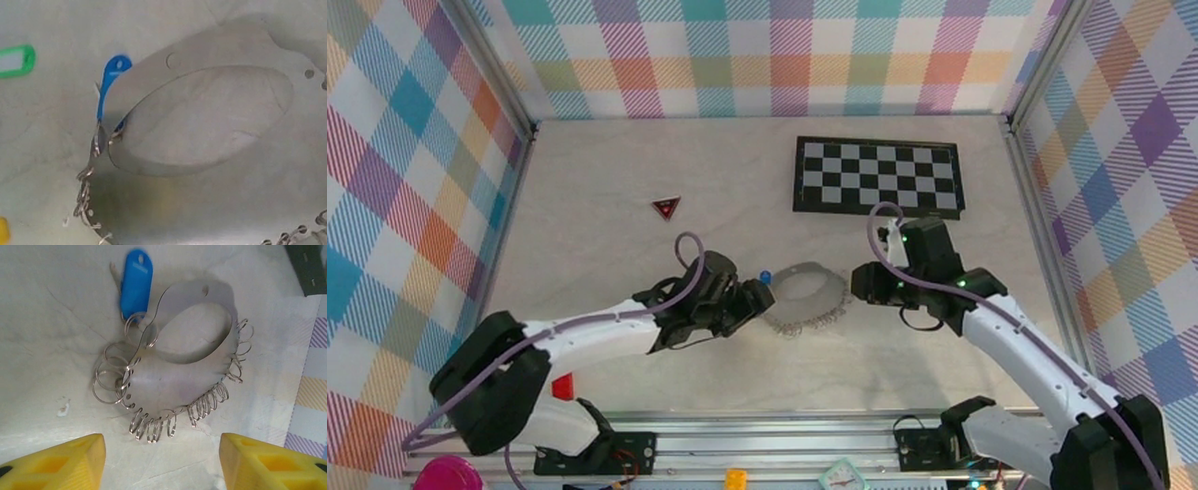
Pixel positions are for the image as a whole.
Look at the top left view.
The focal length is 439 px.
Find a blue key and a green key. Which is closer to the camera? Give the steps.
Blue key: at (114, 75), depth ≈ 28.0 cm
Green key: at (11, 60), depth ≈ 33.3 cm
Depths: 28.0 < 33.3
Closer: blue key
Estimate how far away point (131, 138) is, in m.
0.270
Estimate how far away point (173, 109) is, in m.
0.255
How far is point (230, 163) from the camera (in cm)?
23.4
